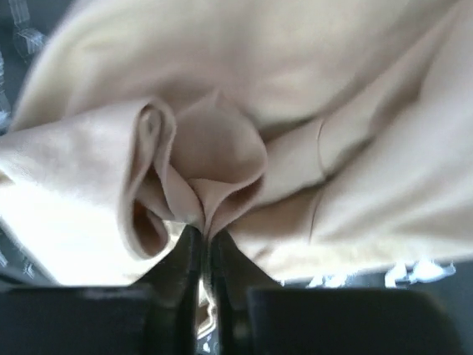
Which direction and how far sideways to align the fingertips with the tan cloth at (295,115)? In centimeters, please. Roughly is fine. 4 cm right
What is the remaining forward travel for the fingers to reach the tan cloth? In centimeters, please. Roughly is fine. 3 cm
